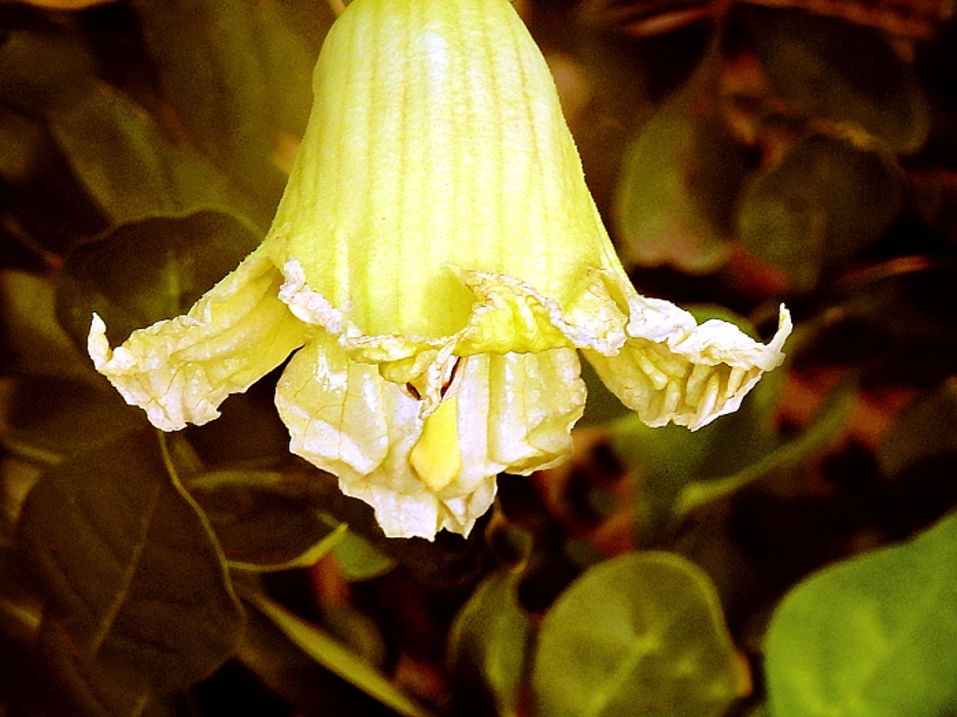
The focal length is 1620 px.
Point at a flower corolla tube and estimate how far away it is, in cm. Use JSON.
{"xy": [435, 273], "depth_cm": 14.4}
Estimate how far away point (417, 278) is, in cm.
14.4
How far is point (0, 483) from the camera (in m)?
0.190
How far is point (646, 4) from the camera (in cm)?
21.3
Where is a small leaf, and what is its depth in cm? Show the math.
Pixel: (132, 564)
Edge pixels: (71, 459), (198, 679)
Apparent size = sqrt((198 - 71)^2 + (679 - 459)^2) = 254 px
Physical size ≈ 2.7 cm
Distance from the camera = focal length * physical size / apparent size = 1620 * 2.7 / 254 = 17.2 cm
